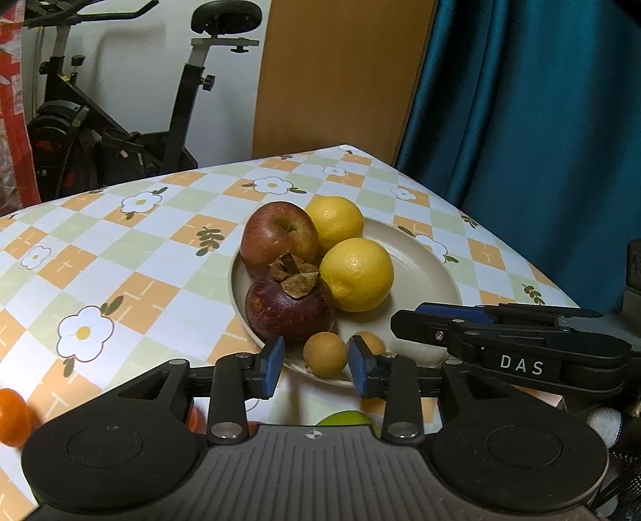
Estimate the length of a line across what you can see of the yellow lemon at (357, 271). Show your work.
True size ≈ 5.4 cm
Opposite edges: (342, 241), (376, 306)
Size in the image = √((376 - 342)² + (306 - 241)²) = 73 px
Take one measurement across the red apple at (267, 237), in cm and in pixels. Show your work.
True size ≈ 6.1 cm
Opposite edges: (240, 245), (314, 226)
Size in the image = √((314 - 240)² + (245 - 226)²) = 76 px
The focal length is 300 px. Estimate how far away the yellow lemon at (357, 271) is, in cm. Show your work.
Distance from the camera = focal length · true size / size in the image = 300 · 5.4 / 73 = 22.2 cm
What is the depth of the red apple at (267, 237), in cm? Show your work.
Distance from the camera = focal length · true size / size in the image = 300 · 6.1 / 76 = 24.1 cm
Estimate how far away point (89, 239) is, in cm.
26.5
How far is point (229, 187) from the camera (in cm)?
38.7
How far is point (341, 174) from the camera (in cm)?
47.1
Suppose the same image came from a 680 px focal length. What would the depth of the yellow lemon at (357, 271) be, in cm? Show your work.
Distance from the camera = focal length · true size / size in the image = 680 · 5.4 / 73 = 50.3 cm
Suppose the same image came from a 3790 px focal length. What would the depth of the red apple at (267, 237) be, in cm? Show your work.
Distance from the camera = focal length · true size / size in the image = 3790 · 6.1 / 76 = 304.2 cm
